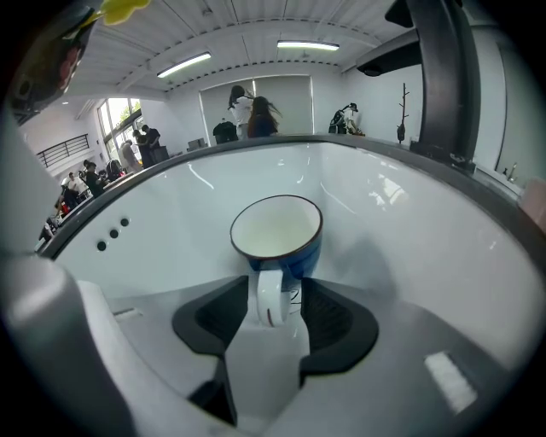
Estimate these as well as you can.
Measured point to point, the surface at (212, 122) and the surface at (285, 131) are 2.45 m apart.
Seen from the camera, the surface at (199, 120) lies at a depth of 3.35 m.
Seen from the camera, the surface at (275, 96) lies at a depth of 3.16 m.
